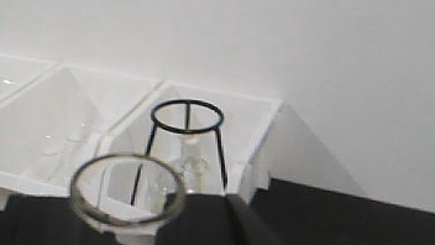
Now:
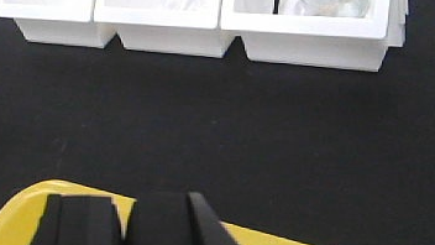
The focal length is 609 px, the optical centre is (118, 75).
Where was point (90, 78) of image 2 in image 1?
out of view
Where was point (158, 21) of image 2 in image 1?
[24, 190]
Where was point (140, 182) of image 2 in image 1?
out of view
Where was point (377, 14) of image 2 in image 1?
hidden
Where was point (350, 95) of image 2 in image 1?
out of view
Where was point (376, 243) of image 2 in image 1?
out of view
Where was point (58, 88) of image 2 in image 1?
out of view
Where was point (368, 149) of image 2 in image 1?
out of view
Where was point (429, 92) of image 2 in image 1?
out of view
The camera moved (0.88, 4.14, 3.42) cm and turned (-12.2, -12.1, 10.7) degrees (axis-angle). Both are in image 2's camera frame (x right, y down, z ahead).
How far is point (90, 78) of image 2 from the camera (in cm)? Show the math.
In image 1: out of view, so can't triangulate
Depth ≈ 70.3 cm
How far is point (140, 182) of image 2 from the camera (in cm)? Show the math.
In image 1: out of view, so can't triangulate
Depth ≈ 53.9 cm
